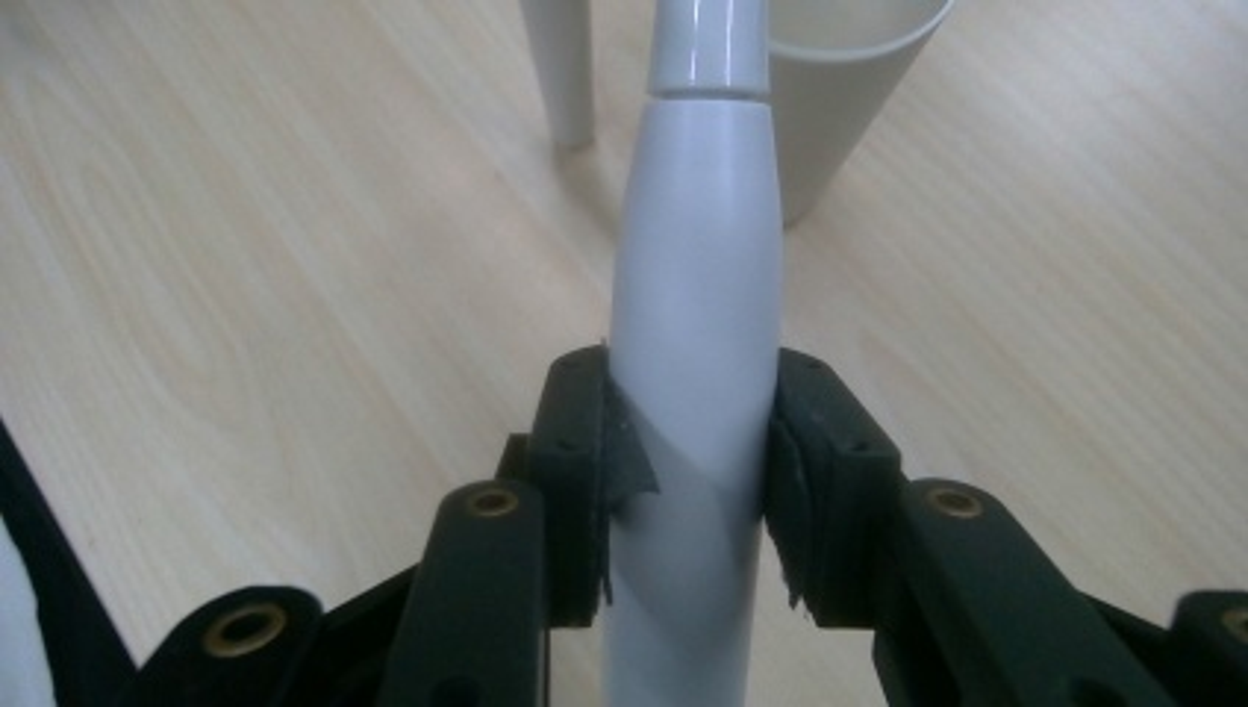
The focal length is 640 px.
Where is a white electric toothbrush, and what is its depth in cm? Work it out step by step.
Position in the image: (693, 296)
Edges: (609, 348), (774, 359)
Size in the image = √((774 - 609)² + (359 - 348)²) = 165 px
Actual size ≈ 2.2 cm
Depth = focal length · actual size / size in the image = 640 · 2.2 / 165 = 8.5 cm
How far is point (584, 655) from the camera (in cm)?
20.4
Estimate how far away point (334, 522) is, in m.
0.213
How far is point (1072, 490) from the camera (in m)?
0.219
